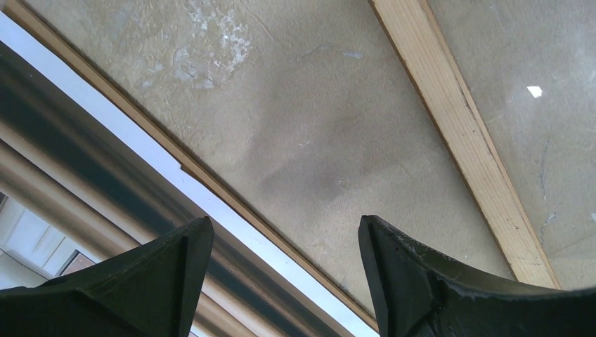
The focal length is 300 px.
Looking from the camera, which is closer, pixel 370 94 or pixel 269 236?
pixel 370 94

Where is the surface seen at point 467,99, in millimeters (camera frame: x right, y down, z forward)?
(74, -33, 135)

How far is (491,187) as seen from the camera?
0.479ft

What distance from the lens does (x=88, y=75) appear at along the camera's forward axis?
16.4 centimetres

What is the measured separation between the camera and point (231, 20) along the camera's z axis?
0.145 m

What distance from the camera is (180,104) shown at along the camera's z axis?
168 millimetres

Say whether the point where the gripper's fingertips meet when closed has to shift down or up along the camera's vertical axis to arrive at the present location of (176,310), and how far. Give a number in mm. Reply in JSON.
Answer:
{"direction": "down", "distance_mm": 24}

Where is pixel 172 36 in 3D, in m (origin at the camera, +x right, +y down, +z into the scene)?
(-0.066, -0.069, 0.152)

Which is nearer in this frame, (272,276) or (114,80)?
(114,80)

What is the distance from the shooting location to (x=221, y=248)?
20.6 centimetres

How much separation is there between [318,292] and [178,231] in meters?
0.127

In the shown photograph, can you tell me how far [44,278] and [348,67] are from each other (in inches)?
11.70

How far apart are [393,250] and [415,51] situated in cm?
8.6

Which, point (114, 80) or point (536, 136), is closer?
point (536, 136)

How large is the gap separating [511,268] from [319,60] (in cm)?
15.1

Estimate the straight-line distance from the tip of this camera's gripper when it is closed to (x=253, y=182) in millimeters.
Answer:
45

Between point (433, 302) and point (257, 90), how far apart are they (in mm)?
125

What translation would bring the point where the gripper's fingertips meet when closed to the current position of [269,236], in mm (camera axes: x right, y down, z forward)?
(-14, 17, 46)

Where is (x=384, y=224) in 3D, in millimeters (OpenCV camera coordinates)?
(35, 22, 127)

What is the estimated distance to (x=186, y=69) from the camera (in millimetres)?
159

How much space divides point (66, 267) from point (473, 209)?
0.300 meters

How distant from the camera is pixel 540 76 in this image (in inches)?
5.33

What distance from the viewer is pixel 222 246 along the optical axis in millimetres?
205

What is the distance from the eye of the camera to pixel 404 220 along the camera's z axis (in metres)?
0.179

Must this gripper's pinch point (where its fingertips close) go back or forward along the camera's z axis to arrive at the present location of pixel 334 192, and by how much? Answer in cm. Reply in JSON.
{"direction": "forward", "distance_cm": 2.9}
